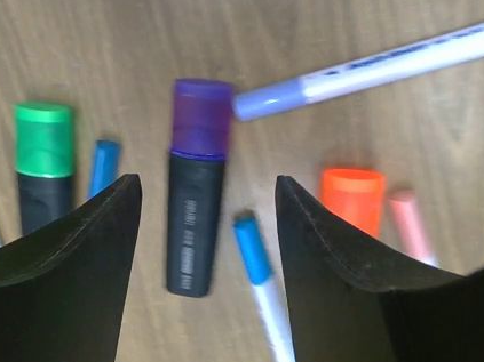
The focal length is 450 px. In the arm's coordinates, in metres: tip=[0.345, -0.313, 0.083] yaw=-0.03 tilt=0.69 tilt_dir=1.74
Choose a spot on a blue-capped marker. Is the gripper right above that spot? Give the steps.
Blue-capped marker: at (267, 295)
Spot straight below the gripper: (231, 147)
Gap right in the image ≈ 0.016 m
Gap up in the image ≈ -0.075 m
Image right, in the arm's axes = (cos(yaw), sin(yaw)) = (cos(-0.03), sin(-0.03)) = (1.000, -0.030)
Image up, in the arm's axes = (-sin(yaw), cos(yaw)) = (0.030, 1.000)
Move = gap right × image right + gap up × image up = 0.016 × (1.000, -0.030) + (-0.075) × (0.030, 1.000) = (0.014, -0.075) m
Goal = tip + move = (0.345, -0.313) + (0.014, -0.075) = (0.359, -0.388) m
Length of the move = √(0.014² + (-0.075)²) = 0.076 m
Lined up (within 0.02 m)? 0.076 ≥ 0.02, so no
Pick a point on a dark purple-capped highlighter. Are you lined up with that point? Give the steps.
Dark purple-capped highlighter: at (201, 111)
Spot straight below the gripper: (231, 147)
Gap right in the image ≈ -0.012 m
Gap up in the image ≈ 0.018 m
Image right, in the arm's axes = (cos(yaw), sin(yaw)) = (cos(-0.03), sin(-0.03)) = (1.000, -0.030)
Image up, in the arm's axes = (-sin(yaw), cos(yaw)) = (0.030, 1.000)
Move = gap right × image right + gap up × image up = -0.012 × (1.000, -0.030) + 0.018 × (0.030, 1.000) = (-0.011, 0.018) m
Goal = tip + move = (0.345, -0.313) + (-0.011, 0.018) = (0.334, -0.295) m
Length of the move = √((-0.011)² + 0.018²) = 0.021 m
Lined up (within 0.02 m)? 0.021 ≥ 0.02, so no
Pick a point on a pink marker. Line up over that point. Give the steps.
Pink marker: at (407, 217)
Spot straight below the gripper: (231, 147)
Gap right in the image ≈ 0.079 m
Gap up in the image ≈ -0.032 m
Image right, in the arm's axes = (cos(yaw), sin(yaw)) = (cos(-0.03), sin(-0.03)) = (1.000, -0.030)
Image up, in the arm's axes = (-sin(yaw), cos(yaw)) = (0.030, 1.000)
Move = gap right × image right + gap up × image up = 0.079 × (1.000, -0.030) + (-0.032) × (0.030, 1.000) = (0.078, -0.034) m
Goal = tip + move = (0.345, -0.313) + (0.078, -0.034) = (0.423, -0.347) m
Length of the move = √(0.078² + (-0.034)²) = 0.085 m
Lined up before moving (within 0.02 m)? 0.085 ≥ 0.02, so no
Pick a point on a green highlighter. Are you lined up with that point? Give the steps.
Green highlighter: at (44, 123)
Spot straight below the gripper: (231, 147)
Gap right in the image ≈ -0.083 m
Gap up in the image ≈ 0.011 m
Image right, in the arm's axes = (cos(yaw), sin(yaw)) = (cos(-0.03), sin(-0.03)) = (1.000, -0.030)
Image up, in the arm's axes = (-sin(yaw), cos(yaw)) = (0.030, 1.000)
Move = gap right × image right + gap up × image up = -0.083 × (1.000, -0.030) + 0.011 × (0.030, 1.000) = (-0.083, 0.013) m
Goal = tip + move = (0.345, -0.313) + (-0.083, 0.013) = (0.262, -0.300) m
Length of the move = √((-0.083)² + 0.013²) = 0.084 m
Lined up (within 0.02 m)? 0.084 ≥ 0.02, so no
